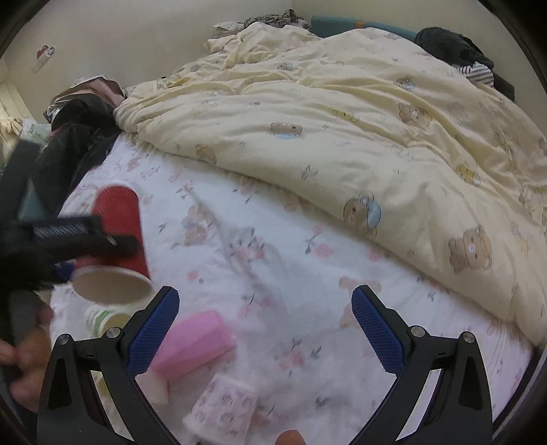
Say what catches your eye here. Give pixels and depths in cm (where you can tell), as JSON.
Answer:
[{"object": "sheet", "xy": [280, 260], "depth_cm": 26.5}, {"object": "red cup", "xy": [121, 209], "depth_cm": 18.5}, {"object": "yellow bear-print duvet", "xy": [359, 137], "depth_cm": 29.6}, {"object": "patterned pink cup", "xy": [222, 407]}, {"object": "green-print cup", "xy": [103, 318], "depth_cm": 20.5}]

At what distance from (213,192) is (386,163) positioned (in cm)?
27.4

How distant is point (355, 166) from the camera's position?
0.240 metres

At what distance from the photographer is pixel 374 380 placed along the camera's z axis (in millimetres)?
161

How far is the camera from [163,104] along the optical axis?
0.473 metres

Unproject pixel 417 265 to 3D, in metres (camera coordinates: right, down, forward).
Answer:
(0.185, 0.046, 0.203)

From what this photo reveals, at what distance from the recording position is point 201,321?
0.206 m

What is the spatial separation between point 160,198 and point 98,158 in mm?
502

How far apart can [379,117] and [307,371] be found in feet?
1.346

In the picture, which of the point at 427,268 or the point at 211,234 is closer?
the point at 427,268

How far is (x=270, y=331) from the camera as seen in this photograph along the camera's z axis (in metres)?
0.226

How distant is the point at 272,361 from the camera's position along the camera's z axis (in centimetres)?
20.7

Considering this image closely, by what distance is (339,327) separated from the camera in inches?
8.11

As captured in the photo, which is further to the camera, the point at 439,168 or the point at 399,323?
the point at 439,168

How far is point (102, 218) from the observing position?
0.163 metres

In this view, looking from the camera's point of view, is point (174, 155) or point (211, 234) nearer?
point (211, 234)

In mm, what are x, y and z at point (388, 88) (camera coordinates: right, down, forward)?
(249, -281, 300)

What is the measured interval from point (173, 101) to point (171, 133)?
0.523 feet
